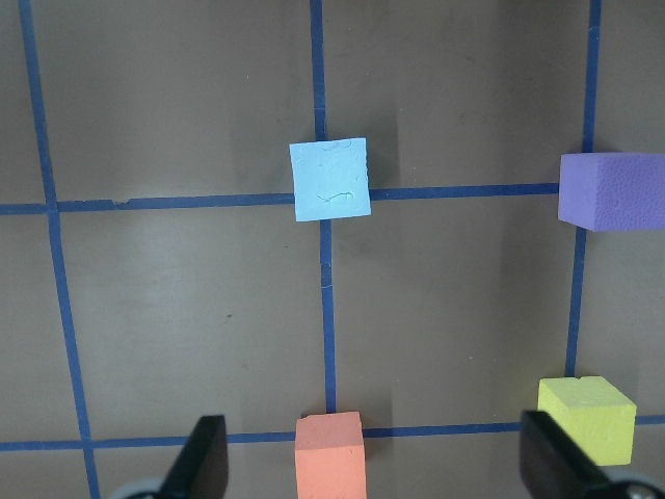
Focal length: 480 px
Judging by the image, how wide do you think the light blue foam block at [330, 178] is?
57 millimeters

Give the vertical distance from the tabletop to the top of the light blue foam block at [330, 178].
59 millimeters

